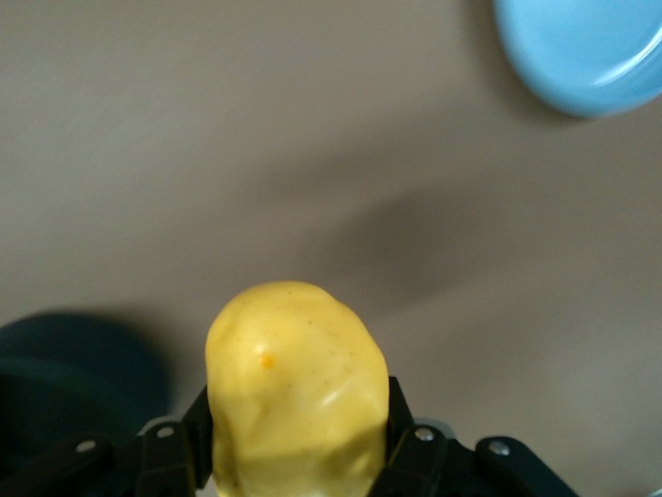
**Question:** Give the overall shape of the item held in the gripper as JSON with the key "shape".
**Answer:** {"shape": "rounded oval"}

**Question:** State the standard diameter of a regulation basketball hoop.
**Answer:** A regulation basketball hoop is 18 inches (about 46 cm) in diameter.

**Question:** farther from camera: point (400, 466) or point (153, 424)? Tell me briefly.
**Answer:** Of point (400, 466) and point (153, 424), the more remote from the camera is point (153, 424).

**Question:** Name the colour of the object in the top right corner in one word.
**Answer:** Blue

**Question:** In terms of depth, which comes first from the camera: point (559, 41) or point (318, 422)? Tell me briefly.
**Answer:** Of point (559, 41) and point (318, 422), the one in front from the camera's view is point (318, 422).

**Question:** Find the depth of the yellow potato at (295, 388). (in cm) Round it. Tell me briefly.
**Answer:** Looking through the camera, the yellow potato at (295, 388) is about 11 centimeters away.

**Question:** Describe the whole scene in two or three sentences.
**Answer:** A black gripper holds a smooth, lumpy yellow object above a plain greyish-beige surface. A glossy light blue round object is partly visible in the top right corner, and a dark rounded object sits at the lower left. Soft shadows fall across the surface.

